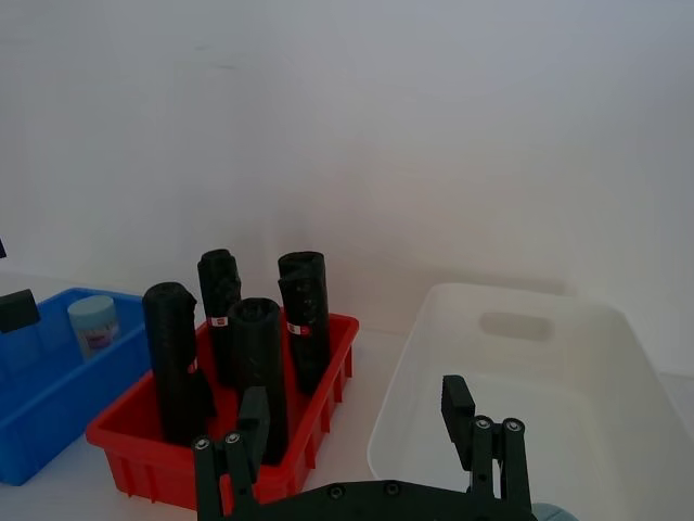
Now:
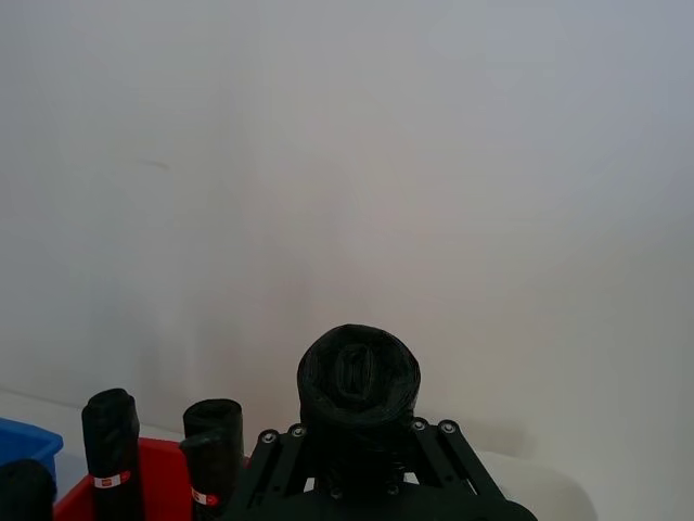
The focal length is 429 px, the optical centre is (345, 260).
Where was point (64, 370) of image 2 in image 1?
[160, 268]
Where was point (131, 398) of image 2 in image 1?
[232, 257]
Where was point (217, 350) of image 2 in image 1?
[289, 235]
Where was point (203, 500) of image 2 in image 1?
[297, 331]
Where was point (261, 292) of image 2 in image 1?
[326, 178]
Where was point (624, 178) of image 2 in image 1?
[659, 27]
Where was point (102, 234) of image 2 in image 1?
[184, 141]
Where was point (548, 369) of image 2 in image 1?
[586, 222]
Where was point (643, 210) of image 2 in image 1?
[678, 57]
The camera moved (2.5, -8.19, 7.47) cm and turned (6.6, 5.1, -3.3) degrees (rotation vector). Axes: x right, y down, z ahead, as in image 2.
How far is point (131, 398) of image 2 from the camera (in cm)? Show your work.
Match in image 1: (232, 257)
Lens distortion: small
Corrected for the turn = (232, 257) rotated by (-6.6, -5.1, 3.3) degrees = (188, 299)
Disparity in y = 299 - 398 = -99 px
Pixels from centre = 299 - 260 = 39 px
Depth = (focal length * move down - pixels from centre * move ahead) / disparity = (429 * (-8.19) - 39 * 7.47) / (-99) = (-3513.51 - 291.33) / (-99) = -3804.84 / (-99) = 38.4 cm
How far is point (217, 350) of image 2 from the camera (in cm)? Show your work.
Match in image 1: (289, 235)
Lens distortion: small
Corrected for the turn = (289, 235) rotated by (-6.6, -5.1, 3.3) degrees = (250, 280)
Disparity in y = 280 - 350 = -70 px
Pixels from centre = 280 - 260 = 20 px
Depth = (focal length * move down - pixels from centre * move ahead) / disparity = (429 * (-8.19) - 20 * 7.47) / (-70) = (-3513.51 - 149.4) / (-70) = -3662.91 / (-70) = 52.3 cm
